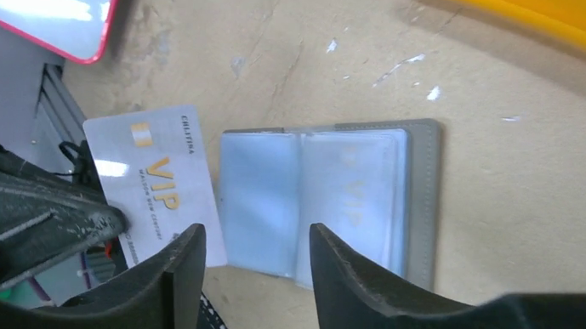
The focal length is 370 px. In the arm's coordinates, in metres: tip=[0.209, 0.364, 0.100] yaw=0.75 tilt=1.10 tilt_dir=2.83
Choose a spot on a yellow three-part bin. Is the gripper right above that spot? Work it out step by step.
Yellow three-part bin: at (566, 8)
Where the gripper would land: (354, 218)
Gap right in the image ≈ 0.095 m
Gap up in the image ≈ 0.077 m
Image right, in the arm's axes = (cos(yaw), sin(yaw)) = (cos(0.75), sin(0.75)) = (0.732, 0.682)
Image up, in the arm's axes = (-sin(yaw), cos(yaw)) = (-0.682, 0.732)
Move = gap right × image right + gap up × image up = 0.095 × (0.732, 0.682) + 0.077 × (-0.682, 0.732) = (0.017, 0.121) m
New position = tip + move = (0.209, 0.364) + (0.017, 0.121) = (0.226, 0.485) m
Length of the move = √(0.017² + 0.121²) = 0.122 m
Lined up (within 0.02 m)? 0.122 ≥ 0.02, so no
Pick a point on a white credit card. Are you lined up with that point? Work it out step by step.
White credit card: at (145, 144)
Where the gripper would land: (354, 218)
Gap right in the image ≈ -0.049 m
Gap up in the image ≈ 0.036 m
Image right, in the arm's axes = (cos(yaw), sin(yaw)) = (cos(0.75), sin(0.75)) = (0.732, 0.682)
Image up, in the arm's axes = (-sin(yaw), cos(yaw)) = (-0.682, 0.732)
Move = gap right × image right + gap up × image up = -0.049 × (0.732, 0.682) + 0.036 × (-0.682, 0.732) = (-0.060, -0.007) m
New position = tip + move = (0.209, 0.364) + (-0.060, -0.007) = (0.149, 0.357) m
Length of the move = √((-0.060)² + (-0.007)²) = 0.060 m
Lined up (within 0.02 m)? 0.060 ≥ 0.02, so no
